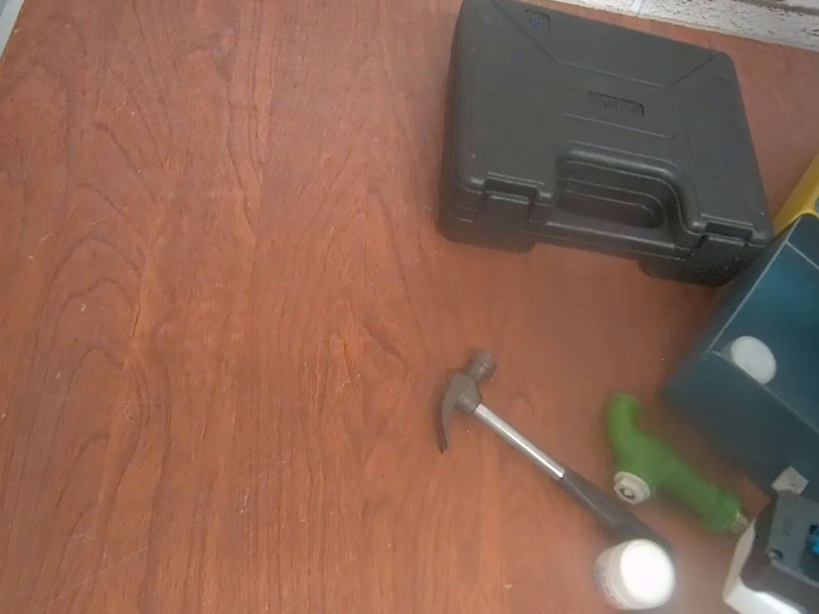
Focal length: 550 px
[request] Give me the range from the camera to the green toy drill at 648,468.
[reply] 34.8 centimetres
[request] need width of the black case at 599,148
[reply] 22.4 centimetres
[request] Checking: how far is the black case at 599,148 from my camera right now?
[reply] 37.8 centimetres
